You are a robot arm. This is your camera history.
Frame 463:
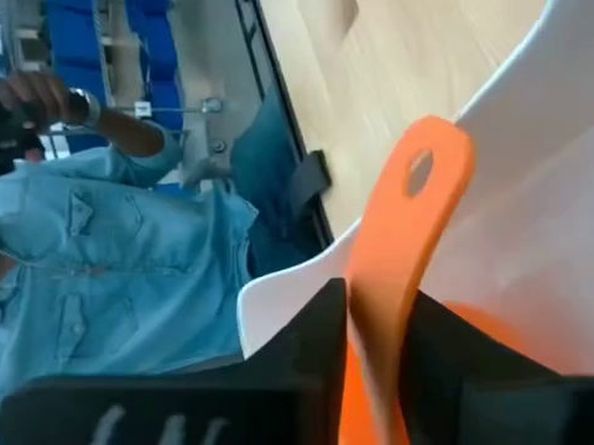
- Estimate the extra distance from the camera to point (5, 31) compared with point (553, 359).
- approximately 256.8 cm
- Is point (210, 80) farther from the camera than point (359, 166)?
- yep
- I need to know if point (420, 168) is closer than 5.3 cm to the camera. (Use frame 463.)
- nope
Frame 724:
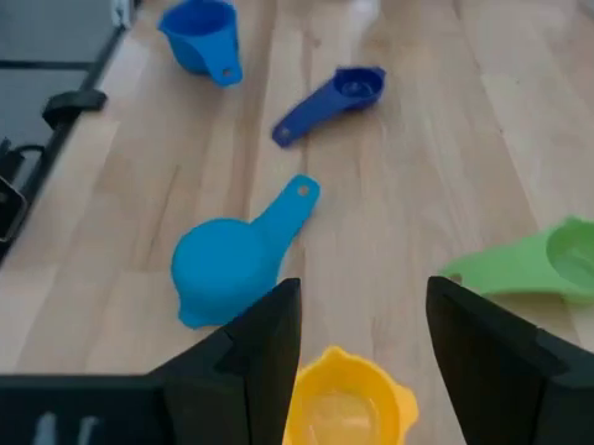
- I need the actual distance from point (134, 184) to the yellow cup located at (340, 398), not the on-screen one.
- approximately 24.5 cm
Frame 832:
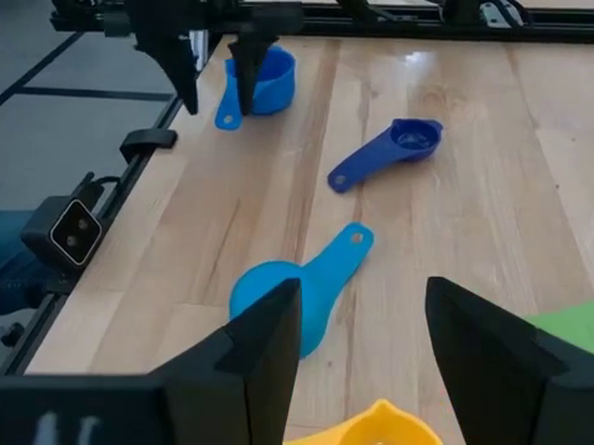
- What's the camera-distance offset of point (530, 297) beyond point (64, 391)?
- approximately 25.7 cm
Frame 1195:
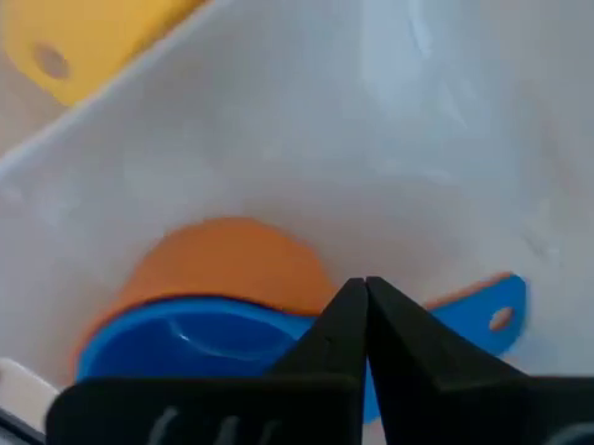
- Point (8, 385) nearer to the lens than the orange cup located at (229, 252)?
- nope
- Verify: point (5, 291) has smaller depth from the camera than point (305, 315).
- nope
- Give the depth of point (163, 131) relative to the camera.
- approximately 14.4 cm
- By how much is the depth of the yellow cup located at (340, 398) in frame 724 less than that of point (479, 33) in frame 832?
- 31.3 cm
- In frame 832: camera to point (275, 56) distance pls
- approximately 47.4 cm
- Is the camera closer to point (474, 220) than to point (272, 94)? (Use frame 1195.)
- nope
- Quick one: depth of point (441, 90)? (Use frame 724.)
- approximately 40.7 cm
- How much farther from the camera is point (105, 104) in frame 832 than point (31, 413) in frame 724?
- 199.0 cm
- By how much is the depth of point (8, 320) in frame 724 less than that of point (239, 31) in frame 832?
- 5.8 cm
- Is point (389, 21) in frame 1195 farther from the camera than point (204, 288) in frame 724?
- nope
